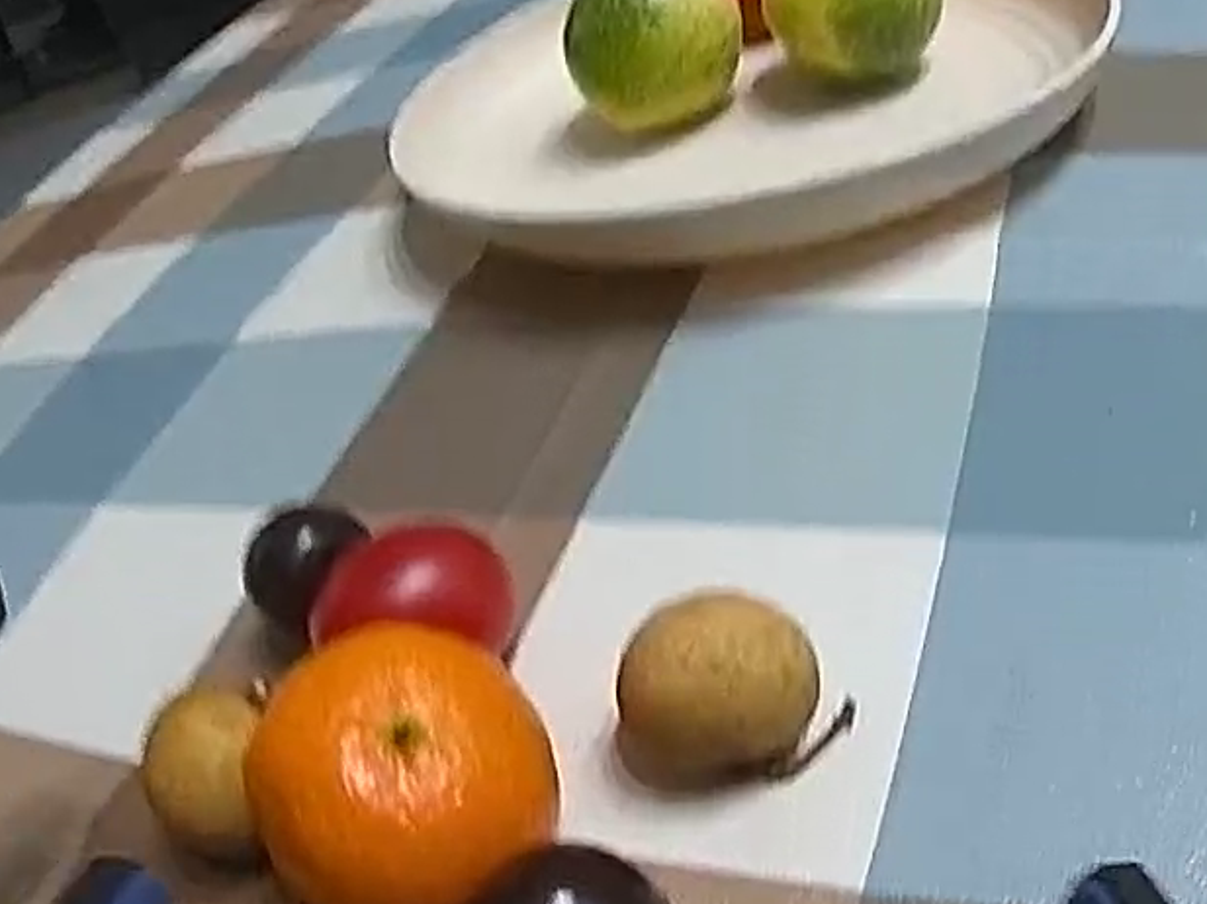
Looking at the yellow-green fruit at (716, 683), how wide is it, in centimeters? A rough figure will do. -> Just about 3 cm.
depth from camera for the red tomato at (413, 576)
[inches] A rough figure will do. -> Close to 7 in.
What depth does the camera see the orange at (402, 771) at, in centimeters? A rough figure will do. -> 14 cm.
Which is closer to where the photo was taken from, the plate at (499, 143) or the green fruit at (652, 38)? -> Looks like the green fruit.
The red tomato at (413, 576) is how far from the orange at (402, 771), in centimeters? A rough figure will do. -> Straight line: 4 cm.
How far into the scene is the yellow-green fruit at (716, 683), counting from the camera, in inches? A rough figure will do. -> Somewhere near 6 in.
